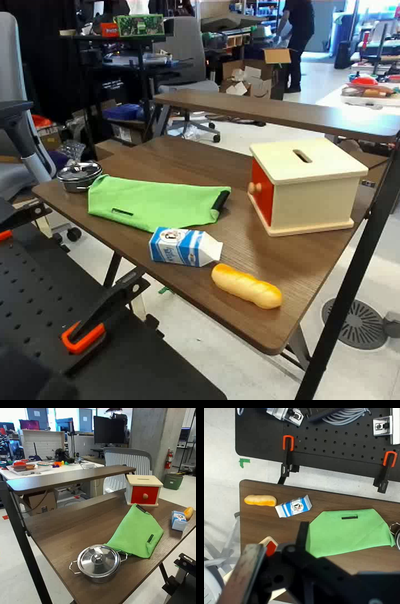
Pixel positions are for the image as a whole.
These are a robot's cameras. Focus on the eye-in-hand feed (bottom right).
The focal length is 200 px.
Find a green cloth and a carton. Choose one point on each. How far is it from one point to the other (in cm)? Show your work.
Green cloth: at (347, 533), depth: about 63.3 cm
Carton: at (293, 506), depth: about 60.3 cm
Offset in the image plane: about 18.7 cm
Depth offset = 63.3 - 60.3 = 3.0 cm
Total distance = sqrt(offset in the image plane^2 + depth offset^2) = sqrt(18.7^2 + 3.0^2) = 18.9 cm
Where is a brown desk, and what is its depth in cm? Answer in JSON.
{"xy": [334, 501], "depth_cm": 61.0}
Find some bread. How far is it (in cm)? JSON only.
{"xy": [260, 500], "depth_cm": 61.6}
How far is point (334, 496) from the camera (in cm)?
60.5
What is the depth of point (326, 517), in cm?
62.7
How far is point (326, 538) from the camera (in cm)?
64.7
